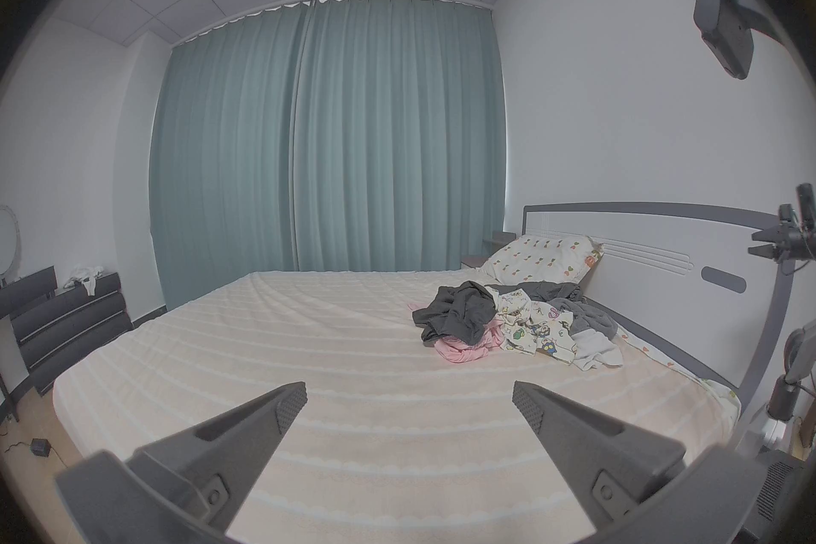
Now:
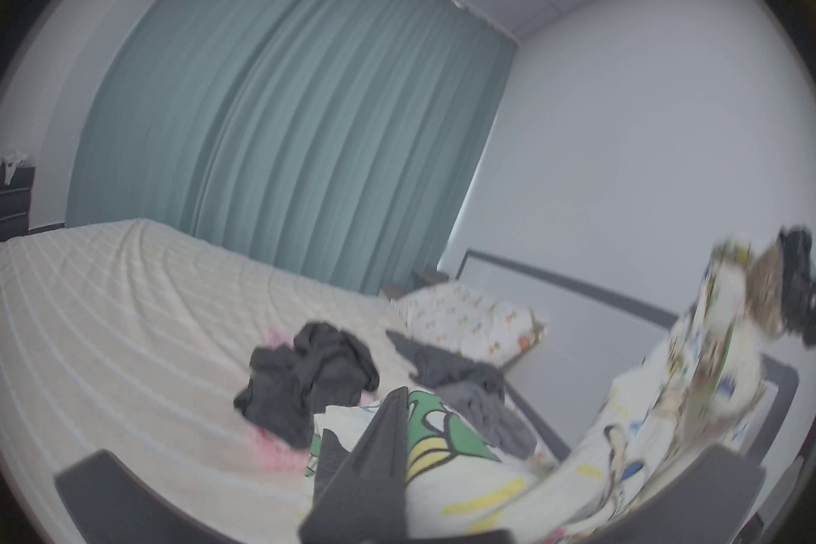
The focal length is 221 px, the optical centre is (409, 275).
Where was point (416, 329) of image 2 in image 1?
[506, 278]
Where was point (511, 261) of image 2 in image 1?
[562, 203]
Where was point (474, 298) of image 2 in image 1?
[542, 243]
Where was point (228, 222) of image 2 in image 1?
[324, 252]
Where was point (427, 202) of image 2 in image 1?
[475, 178]
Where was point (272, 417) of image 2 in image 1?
[454, 330]
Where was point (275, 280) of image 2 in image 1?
[386, 279]
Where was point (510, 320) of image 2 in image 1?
[575, 248]
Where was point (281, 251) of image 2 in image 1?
[374, 260]
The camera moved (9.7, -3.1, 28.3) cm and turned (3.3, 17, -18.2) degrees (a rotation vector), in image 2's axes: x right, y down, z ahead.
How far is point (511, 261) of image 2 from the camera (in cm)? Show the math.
In image 1: (562, 203)
Lens distortion: too large to triangulate
Estimated depth ≈ 96.5 cm
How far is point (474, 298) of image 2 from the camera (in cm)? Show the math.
In image 1: (542, 243)
Lens distortion: too large to triangulate
Estimated depth ≈ 96.0 cm
